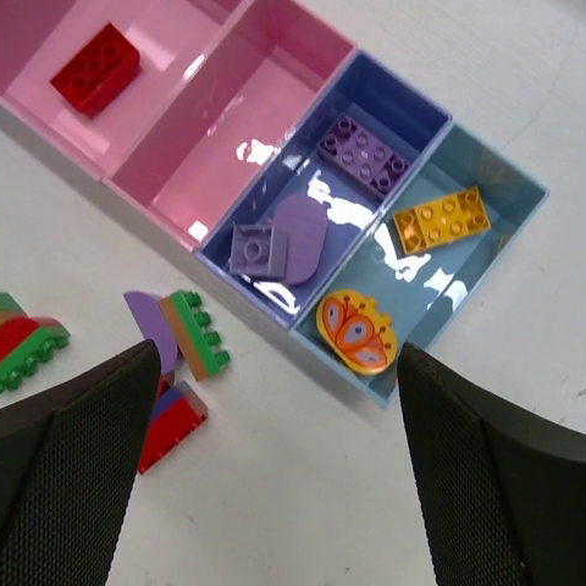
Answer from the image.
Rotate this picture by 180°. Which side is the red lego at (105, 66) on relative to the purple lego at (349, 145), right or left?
right
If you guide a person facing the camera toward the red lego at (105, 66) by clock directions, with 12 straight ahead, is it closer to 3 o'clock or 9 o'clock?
3 o'clock
